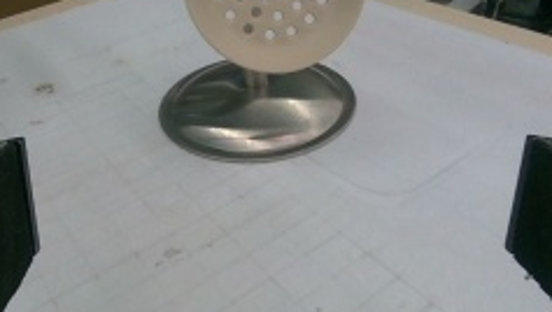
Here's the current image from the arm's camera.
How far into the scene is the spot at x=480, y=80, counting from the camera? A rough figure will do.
Approximately 40 cm
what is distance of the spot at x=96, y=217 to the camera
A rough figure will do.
Approximately 29 cm
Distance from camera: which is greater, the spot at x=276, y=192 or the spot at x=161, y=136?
The spot at x=161, y=136
